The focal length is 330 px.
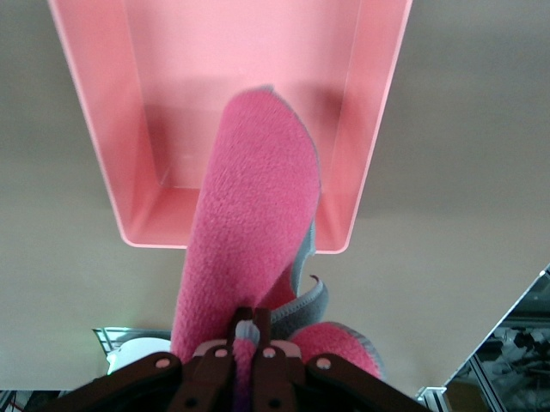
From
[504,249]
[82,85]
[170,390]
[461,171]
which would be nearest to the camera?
[170,390]

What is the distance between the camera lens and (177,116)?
37.0 cm

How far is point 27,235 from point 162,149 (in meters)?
0.262

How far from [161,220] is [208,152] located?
0.318 feet

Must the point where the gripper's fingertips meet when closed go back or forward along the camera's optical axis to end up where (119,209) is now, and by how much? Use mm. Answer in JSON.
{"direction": "forward", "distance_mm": 168}

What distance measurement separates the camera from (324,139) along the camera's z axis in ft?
1.280

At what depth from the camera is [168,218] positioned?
385mm

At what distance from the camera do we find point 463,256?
515mm

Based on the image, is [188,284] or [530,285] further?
[530,285]

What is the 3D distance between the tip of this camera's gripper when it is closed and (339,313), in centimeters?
47.4

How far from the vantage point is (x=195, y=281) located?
149 mm

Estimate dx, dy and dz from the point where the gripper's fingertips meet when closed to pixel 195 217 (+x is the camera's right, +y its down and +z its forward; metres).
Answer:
(-0.030, -0.055, 0.003)

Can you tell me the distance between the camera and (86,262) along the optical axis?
0.511m

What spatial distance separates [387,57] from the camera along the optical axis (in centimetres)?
25.3

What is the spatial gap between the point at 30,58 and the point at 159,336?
0.506m

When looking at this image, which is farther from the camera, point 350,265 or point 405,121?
point 350,265

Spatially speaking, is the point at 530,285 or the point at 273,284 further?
the point at 530,285

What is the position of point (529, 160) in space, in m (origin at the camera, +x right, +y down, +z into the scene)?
(0.315, -0.058, 0.411)

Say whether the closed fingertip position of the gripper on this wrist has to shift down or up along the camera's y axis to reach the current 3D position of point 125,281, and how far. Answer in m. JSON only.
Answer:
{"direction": "down", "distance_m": 0.061}

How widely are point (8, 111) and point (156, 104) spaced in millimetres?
165

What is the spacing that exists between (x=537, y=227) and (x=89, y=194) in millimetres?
628

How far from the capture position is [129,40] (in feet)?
1.053

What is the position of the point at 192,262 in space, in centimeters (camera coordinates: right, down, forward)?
(-3.9, 2.6, 15.4)

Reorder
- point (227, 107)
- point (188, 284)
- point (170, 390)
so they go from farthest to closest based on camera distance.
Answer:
1. point (227, 107)
2. point (188, 284)
3. point (170, 390)

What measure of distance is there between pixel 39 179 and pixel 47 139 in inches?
2.55

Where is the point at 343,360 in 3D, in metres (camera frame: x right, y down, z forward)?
(0.022, 0.052, 0.112)

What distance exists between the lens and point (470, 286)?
560 millimetres
